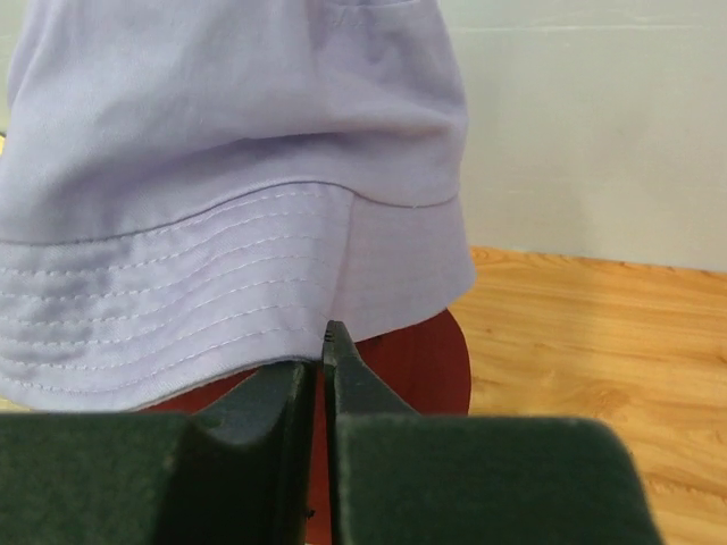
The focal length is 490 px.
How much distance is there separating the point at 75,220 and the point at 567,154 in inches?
14.22

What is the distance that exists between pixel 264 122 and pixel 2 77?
19.36 inches

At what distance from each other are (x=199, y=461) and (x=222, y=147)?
11.1 cm

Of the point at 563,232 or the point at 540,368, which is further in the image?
the point at 563,232

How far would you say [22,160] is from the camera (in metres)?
0.123

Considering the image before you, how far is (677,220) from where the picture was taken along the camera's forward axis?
16.43 inches

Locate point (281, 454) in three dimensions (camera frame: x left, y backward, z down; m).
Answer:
(0.011, -0.066, 0.025)

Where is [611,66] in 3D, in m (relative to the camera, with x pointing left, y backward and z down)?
(-0.161, -0.320, -0.134)

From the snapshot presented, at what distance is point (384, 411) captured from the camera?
0.080 meters

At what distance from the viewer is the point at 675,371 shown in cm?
41.3

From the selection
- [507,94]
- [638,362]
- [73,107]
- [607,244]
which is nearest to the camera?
[73,107]

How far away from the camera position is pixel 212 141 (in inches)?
5.14

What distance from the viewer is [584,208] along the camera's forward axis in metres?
0.431

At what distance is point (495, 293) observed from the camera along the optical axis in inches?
18.76

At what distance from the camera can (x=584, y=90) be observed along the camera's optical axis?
33.9cm

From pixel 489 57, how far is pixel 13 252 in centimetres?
30.8

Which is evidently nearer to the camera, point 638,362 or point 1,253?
point 1,253

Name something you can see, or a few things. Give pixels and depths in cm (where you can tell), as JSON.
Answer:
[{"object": "lavender hat", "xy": [207, 170], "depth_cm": 13.6}, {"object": "red hat", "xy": [428, 363]}]
